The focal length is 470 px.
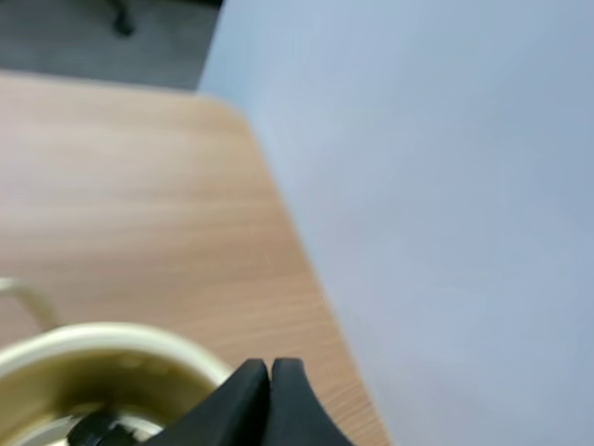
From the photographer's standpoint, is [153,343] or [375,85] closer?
[153,343]

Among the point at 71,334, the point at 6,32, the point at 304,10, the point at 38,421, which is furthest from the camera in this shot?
the point at 6,32

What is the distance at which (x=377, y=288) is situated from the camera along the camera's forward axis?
335 millimetres

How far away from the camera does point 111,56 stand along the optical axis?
1739 mm

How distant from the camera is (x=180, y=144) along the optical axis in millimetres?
447

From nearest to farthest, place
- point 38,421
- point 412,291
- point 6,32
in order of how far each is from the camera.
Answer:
point 38,421 < point 412,291 < point 6,32

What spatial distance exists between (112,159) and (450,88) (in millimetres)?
276

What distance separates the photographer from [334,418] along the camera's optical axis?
12.82 inches

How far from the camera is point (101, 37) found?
178.2 centimetres

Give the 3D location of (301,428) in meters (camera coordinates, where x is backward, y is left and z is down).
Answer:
(-0.079, -0.001, 0.035)

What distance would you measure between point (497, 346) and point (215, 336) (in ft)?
0.62

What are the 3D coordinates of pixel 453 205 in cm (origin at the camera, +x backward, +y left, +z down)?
(-26.9, -9.1, -1.0)

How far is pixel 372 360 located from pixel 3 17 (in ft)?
5.97

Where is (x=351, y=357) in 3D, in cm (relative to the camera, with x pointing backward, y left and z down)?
(-36.5, -4.3, 10.7)

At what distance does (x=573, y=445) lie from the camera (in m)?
0.21

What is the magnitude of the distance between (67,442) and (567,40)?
1.043 feet

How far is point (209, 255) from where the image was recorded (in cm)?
37.9

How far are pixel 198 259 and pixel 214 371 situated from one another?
14.0cm

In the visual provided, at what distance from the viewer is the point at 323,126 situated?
38.3 centimetres

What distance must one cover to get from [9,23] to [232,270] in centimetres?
169.1

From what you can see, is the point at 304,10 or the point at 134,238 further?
the point at 304,10

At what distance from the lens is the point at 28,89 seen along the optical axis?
41.5cm
